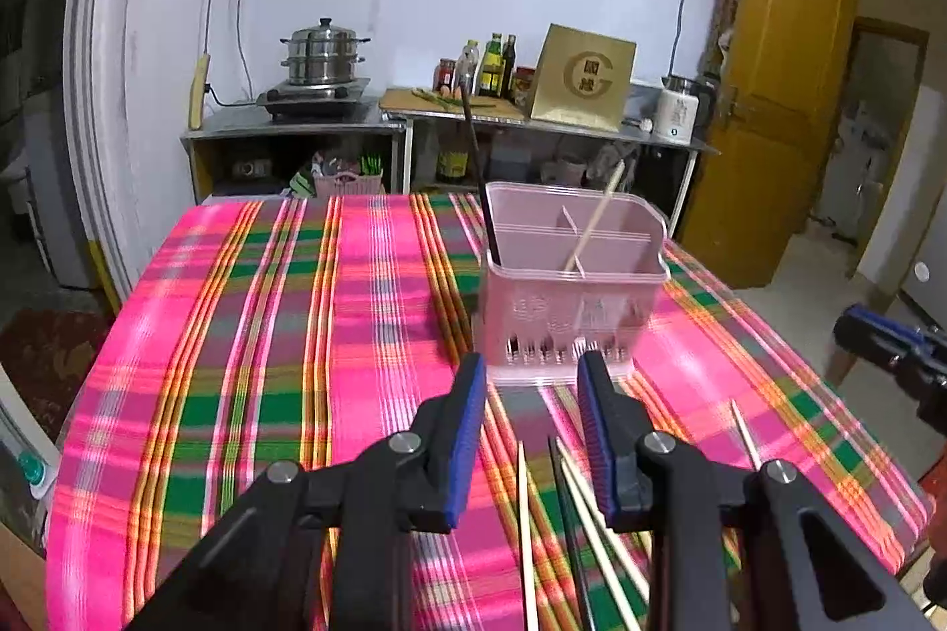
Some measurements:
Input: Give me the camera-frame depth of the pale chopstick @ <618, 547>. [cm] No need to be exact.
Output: 21 cm
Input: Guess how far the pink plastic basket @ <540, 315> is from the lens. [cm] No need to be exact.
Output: 31 cm
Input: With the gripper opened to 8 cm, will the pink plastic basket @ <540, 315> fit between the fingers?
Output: nope
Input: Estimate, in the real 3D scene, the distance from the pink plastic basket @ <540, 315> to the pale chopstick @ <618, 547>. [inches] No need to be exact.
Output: 7 in
